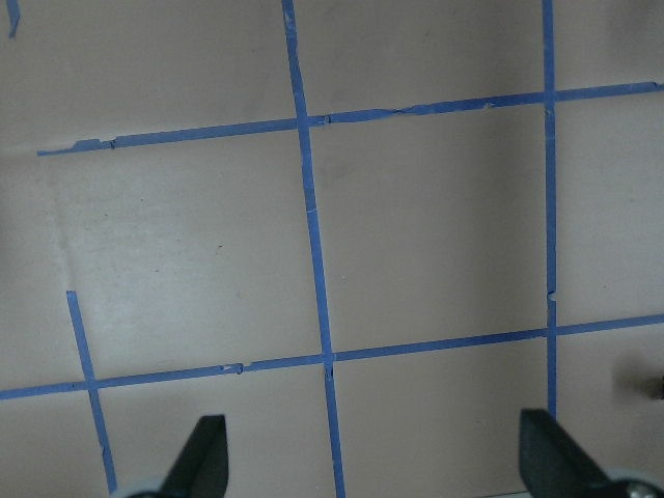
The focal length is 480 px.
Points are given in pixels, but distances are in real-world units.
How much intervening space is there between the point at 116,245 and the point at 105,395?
162mm

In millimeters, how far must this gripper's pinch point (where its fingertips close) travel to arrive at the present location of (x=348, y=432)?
389

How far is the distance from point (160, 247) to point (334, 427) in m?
0.265

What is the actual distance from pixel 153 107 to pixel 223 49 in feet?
0.278

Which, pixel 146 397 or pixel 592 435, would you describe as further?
pixel 592 435

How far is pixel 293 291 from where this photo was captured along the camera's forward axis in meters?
0.487

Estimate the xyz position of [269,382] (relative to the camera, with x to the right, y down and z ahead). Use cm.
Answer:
(-7.2, 14.4, 50.6)

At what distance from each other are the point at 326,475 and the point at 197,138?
38.4 cm

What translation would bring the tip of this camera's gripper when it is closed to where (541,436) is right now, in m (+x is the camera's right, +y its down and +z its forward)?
(0.044, -0.008, -0.030)

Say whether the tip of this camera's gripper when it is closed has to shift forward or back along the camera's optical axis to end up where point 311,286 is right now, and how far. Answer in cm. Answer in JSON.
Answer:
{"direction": "forward", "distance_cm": 32.8}

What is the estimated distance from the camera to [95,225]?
1.523 feet

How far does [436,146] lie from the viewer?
0.466 metres

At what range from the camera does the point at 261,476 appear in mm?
528

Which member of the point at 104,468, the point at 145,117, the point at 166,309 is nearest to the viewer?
the point at 145,117

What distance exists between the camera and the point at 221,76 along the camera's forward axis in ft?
1.453

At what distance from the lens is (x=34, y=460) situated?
1.672 ft

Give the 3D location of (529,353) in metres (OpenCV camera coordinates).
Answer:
(0.205, 0.115, 0.514)

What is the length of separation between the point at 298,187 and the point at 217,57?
139 mm

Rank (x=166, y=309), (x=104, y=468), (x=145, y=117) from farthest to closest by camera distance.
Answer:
(x=104, y=468), (x=166, y=309), (x=145, y=117)

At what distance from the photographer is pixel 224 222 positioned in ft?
1.542

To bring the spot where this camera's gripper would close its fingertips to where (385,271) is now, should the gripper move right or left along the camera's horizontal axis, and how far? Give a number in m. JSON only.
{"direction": "right", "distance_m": 0.038}

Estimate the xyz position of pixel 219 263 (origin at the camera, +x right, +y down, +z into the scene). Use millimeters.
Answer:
(-118, 17, 477)

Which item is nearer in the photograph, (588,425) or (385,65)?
(385,65)

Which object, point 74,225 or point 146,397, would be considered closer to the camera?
point 74,225

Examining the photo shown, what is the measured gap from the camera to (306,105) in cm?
45.2

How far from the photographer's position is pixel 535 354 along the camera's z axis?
1.688 ft

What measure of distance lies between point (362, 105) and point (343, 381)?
0.283 metres
